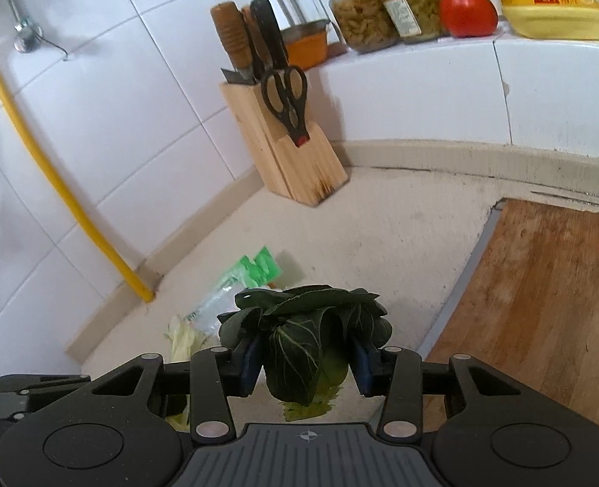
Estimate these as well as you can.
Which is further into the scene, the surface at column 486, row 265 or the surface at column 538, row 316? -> the surface at column 486, row 265
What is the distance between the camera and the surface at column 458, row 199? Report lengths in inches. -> approx. 13.4 inches
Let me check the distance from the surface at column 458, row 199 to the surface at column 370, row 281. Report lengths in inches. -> approx. 6.0 inches
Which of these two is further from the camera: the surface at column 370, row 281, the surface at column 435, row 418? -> the surface at column 370, row 281
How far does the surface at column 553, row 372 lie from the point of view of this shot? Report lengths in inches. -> approx. 5.4 inches
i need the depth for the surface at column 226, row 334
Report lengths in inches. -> approx. 4.9 inches
